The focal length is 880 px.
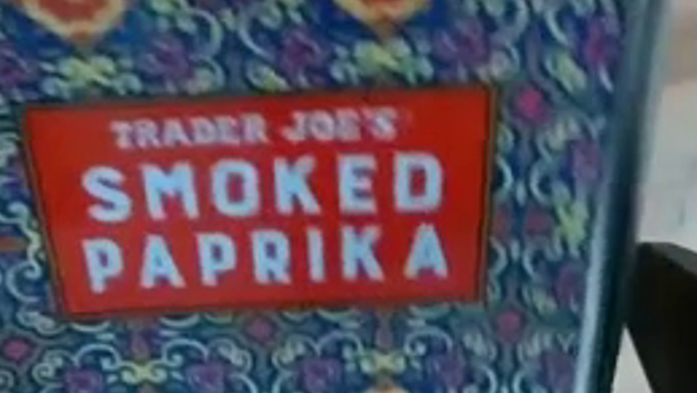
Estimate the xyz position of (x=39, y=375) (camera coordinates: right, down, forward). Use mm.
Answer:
(-28, 16, 79)

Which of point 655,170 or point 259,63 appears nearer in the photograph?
point 259,63

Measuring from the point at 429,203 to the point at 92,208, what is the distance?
0.028m

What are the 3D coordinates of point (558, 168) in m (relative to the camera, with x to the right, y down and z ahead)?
(0.017, -0.002, 0.072)

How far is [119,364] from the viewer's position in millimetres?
79

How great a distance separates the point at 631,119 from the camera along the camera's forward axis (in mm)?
71

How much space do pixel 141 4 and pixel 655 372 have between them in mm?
84

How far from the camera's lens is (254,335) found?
0.258 feet

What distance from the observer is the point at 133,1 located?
0.201ft

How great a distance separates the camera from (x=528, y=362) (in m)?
0.083

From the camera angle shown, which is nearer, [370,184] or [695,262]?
[370,184]

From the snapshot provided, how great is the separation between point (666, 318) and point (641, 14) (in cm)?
5.7

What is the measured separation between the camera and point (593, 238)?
0.250ft

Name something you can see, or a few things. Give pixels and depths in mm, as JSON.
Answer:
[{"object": "smoked paprika tin", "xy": [262, 179], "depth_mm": 71}]

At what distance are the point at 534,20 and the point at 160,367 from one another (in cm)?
4.4

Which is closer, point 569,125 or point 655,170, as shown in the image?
point 569,125

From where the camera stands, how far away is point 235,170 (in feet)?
0.230

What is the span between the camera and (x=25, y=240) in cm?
7.2
